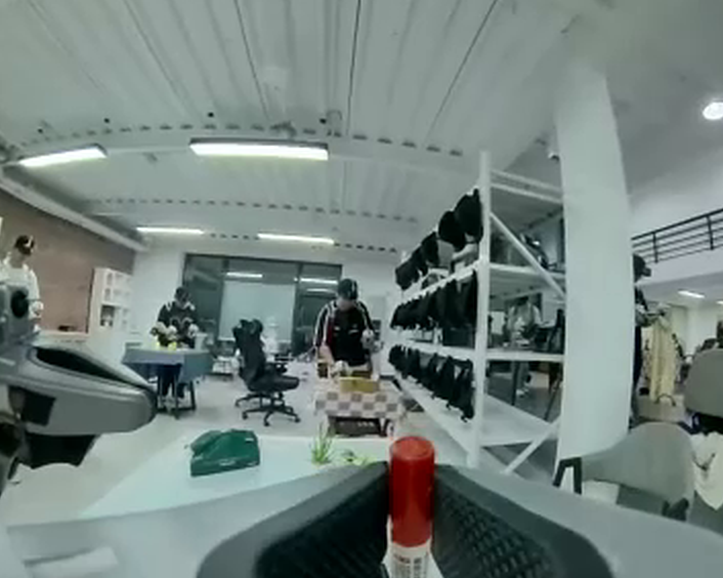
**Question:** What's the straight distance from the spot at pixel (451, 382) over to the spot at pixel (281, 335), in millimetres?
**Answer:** approx. 3802mm

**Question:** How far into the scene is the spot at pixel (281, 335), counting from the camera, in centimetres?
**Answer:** approx. 483.0cm

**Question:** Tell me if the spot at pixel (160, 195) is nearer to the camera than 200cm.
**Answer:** no

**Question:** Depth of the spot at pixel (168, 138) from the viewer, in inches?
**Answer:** approx. 103.5in

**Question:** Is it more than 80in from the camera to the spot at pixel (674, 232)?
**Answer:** yes

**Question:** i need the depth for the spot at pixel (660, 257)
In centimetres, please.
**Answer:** approx. 427.3cm

